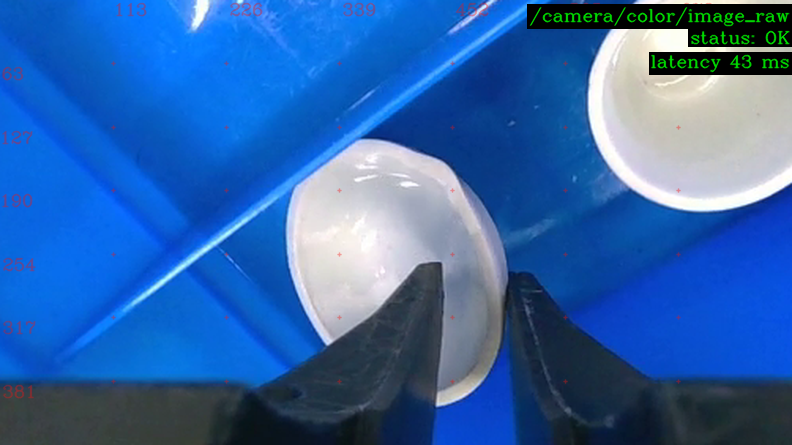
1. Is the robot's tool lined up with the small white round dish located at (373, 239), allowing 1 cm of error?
nope
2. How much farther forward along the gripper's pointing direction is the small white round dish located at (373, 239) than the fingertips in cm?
1.1
